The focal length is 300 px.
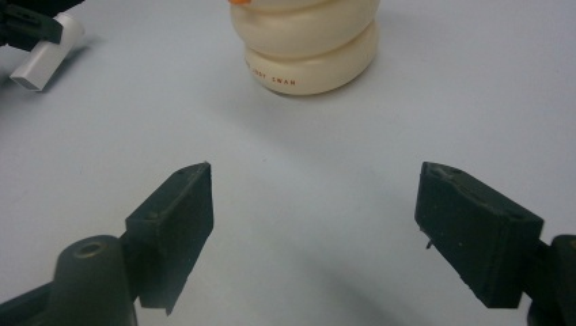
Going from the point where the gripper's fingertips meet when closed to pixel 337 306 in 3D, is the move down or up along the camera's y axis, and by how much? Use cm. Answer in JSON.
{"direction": "down", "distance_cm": 5.6}

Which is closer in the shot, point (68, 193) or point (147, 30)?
point (68, 193)

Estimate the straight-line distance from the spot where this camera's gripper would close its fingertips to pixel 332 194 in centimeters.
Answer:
5.6

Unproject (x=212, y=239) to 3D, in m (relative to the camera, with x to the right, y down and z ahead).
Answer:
(-0.041, 0.043, 0.164)

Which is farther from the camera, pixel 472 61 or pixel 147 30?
pixel 147 30

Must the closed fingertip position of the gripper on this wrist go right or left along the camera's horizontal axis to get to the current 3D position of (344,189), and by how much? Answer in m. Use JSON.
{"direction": "right", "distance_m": 0.023}

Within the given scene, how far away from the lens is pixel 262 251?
0.154 m

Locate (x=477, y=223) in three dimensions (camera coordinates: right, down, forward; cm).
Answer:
(4.6, 1.5, 7.1)

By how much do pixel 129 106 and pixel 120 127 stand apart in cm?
2.4

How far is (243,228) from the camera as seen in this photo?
0.539 feet

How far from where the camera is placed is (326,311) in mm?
132

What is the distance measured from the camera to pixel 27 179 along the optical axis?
8.83 inches

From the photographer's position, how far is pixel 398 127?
0.183 meters

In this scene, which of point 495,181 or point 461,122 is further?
point 461,122

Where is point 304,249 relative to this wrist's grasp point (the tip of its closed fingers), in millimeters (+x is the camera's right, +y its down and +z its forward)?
(0, 36, 38)

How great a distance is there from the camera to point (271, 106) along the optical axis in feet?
0.713

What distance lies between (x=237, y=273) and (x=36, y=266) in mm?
130

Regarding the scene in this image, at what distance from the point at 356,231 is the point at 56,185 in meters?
0.215

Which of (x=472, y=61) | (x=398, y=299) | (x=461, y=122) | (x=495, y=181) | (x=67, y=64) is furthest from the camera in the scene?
(x=67, y=64)

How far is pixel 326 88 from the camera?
20.3 cm

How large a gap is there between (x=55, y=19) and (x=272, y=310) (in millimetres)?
343

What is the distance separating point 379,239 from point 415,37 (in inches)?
6.72

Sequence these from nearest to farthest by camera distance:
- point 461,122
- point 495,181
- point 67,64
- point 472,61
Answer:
point 495,181
point 461,122
point 472,61
point 67,64

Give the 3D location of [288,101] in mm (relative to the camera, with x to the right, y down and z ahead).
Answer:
(1, -46, 217)

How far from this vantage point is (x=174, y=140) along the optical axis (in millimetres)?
217

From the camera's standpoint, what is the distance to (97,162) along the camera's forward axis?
0.724 feet

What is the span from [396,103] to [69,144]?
0.255 m
